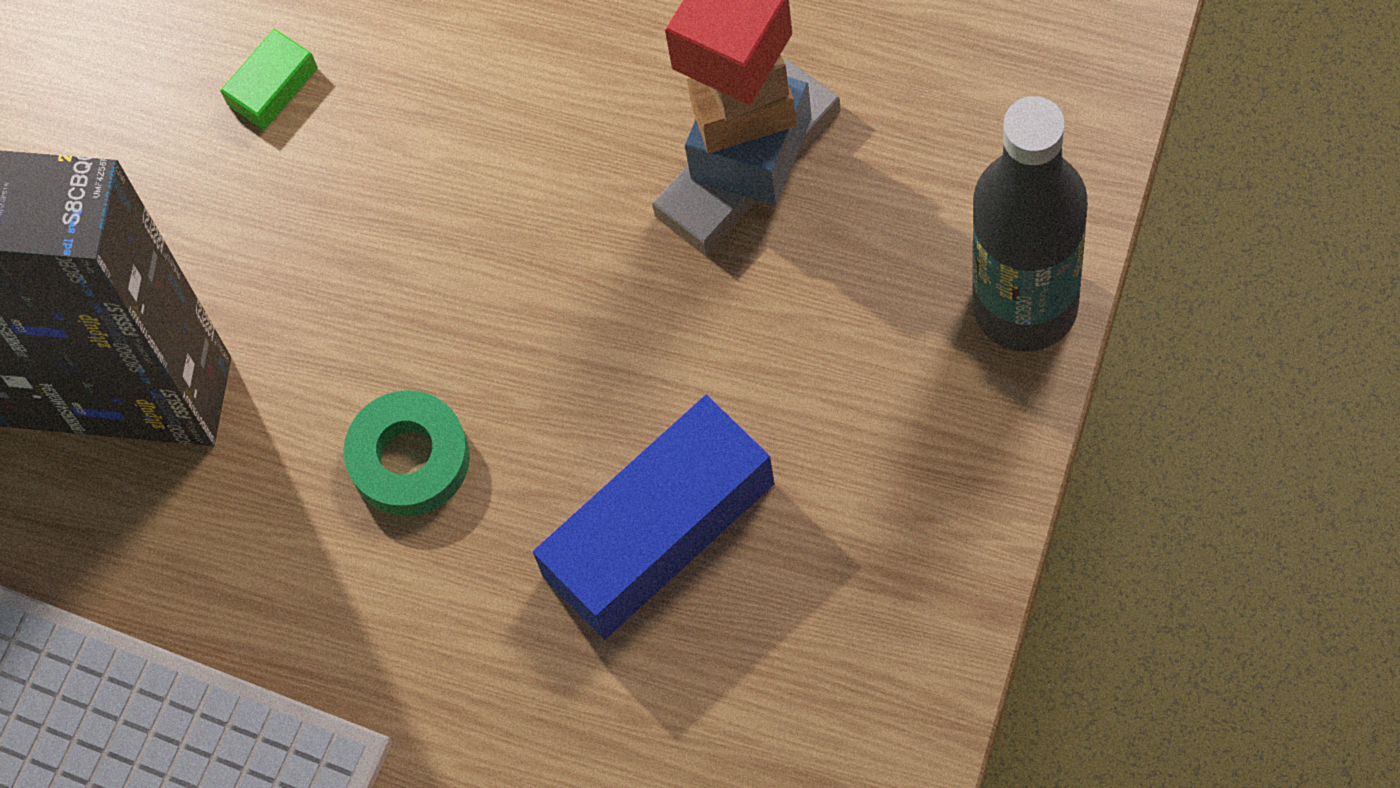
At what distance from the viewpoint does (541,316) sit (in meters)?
1.827

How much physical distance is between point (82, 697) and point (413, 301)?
29.3cm

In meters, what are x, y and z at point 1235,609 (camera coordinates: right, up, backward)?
(0.427, -0.172, -2.552)

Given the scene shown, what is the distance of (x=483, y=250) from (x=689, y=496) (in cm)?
21.5

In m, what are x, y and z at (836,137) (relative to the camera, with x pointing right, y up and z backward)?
(0.079, 0.149, -1.853)

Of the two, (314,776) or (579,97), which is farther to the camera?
(579,97)

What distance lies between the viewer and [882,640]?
5.715ft

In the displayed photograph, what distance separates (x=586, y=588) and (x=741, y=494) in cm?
10.2

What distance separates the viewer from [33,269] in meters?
1.588

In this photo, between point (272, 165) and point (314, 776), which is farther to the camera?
point (272, 165)

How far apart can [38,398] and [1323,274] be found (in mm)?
1249

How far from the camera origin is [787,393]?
1.798m

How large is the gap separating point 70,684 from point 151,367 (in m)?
0.188

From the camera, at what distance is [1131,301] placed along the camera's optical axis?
2.654m

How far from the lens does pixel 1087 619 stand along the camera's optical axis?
2.559 metres

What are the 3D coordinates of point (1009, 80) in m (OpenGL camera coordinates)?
(0.180, 0.182, -1.857)

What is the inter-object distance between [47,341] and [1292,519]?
1.219 metres

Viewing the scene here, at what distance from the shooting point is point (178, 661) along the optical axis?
1.754 metres

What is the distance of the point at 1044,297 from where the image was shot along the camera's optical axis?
5.660ft

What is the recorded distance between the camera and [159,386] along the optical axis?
1.728m
